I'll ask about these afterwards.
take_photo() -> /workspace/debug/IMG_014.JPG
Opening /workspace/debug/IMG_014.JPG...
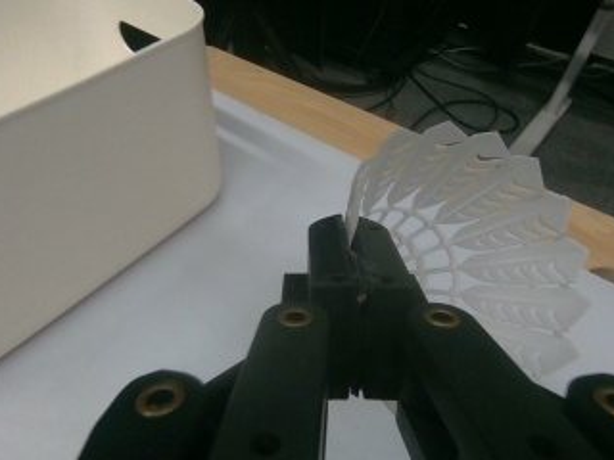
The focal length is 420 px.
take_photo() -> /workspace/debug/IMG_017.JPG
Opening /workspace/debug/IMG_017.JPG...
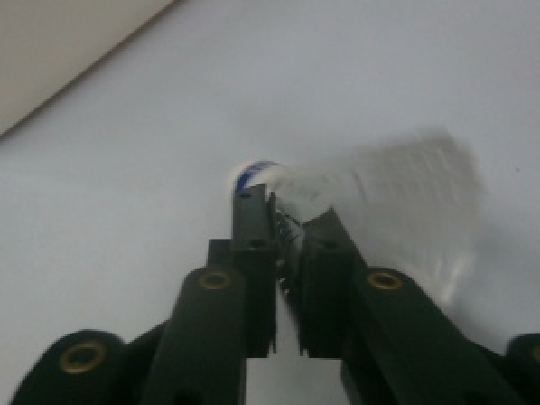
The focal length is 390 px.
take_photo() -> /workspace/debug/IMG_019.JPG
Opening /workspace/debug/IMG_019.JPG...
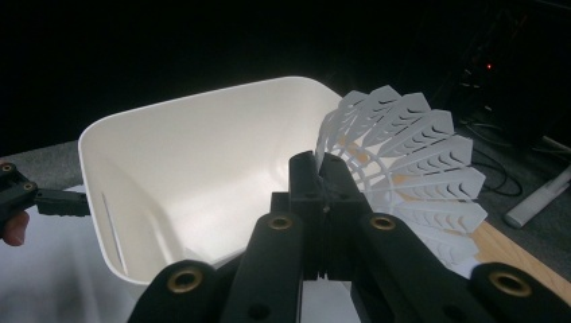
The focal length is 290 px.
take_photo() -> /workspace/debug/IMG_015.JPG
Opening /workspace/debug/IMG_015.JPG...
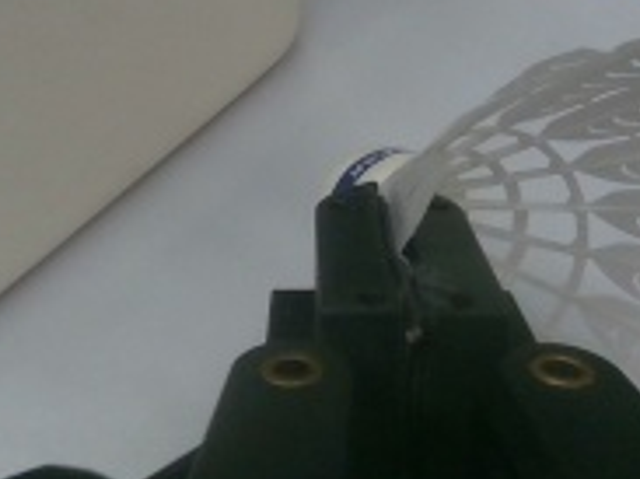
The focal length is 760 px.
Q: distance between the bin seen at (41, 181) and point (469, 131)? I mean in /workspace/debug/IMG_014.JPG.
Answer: 146 cm
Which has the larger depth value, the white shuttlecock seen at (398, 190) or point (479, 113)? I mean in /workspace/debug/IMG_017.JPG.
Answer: Point (479, 113)
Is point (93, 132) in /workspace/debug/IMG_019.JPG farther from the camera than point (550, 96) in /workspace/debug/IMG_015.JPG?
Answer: Yes
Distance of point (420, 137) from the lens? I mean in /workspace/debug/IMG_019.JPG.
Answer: 16 cm
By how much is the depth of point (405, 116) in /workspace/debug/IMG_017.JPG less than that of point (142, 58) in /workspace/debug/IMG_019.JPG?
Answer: 94 cm
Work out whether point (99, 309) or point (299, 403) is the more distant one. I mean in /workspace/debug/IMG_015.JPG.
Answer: Point (99, 309)
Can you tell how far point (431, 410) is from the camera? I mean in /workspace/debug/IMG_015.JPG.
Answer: 8 cm
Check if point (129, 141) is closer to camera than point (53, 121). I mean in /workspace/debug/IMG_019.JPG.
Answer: Yes
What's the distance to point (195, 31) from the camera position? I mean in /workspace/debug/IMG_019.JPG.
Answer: 115 cm
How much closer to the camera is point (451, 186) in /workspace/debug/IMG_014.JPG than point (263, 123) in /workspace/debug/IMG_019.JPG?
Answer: 22 cm
